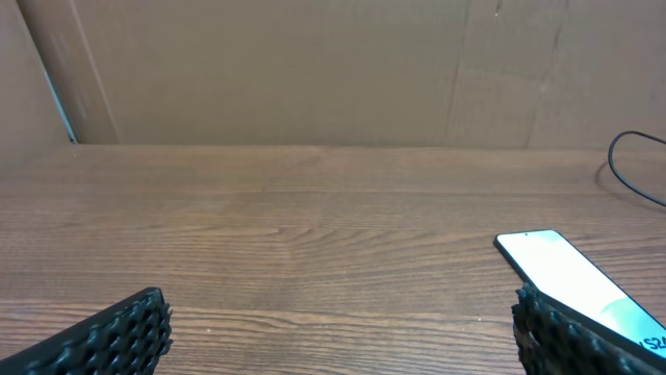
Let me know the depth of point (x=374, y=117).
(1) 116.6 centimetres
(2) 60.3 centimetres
2
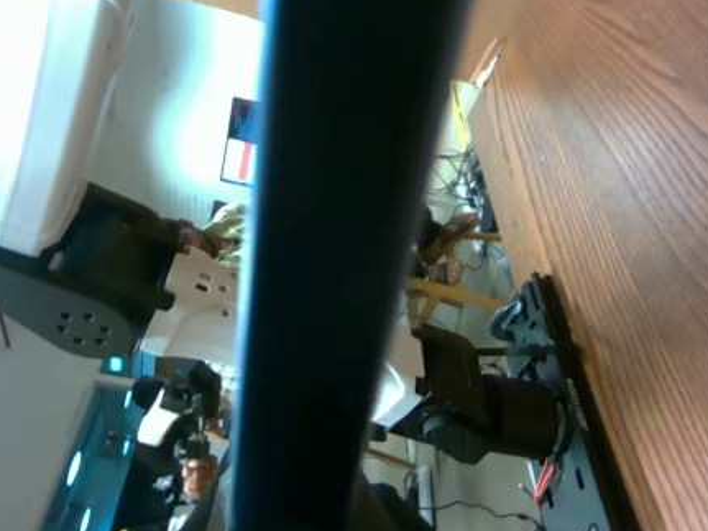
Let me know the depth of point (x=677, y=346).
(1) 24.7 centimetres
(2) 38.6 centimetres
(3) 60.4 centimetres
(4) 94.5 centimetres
2
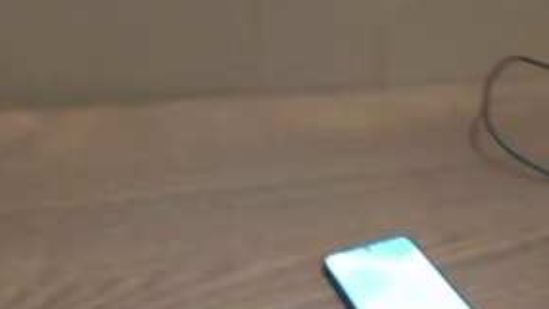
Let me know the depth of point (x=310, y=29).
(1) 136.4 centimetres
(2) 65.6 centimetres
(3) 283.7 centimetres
2
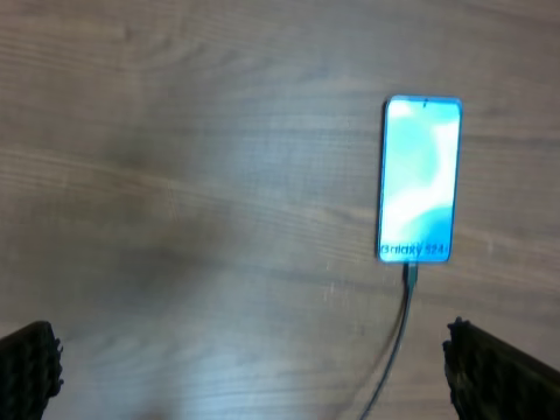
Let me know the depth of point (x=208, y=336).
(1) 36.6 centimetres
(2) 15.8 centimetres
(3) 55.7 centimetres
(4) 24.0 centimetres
1
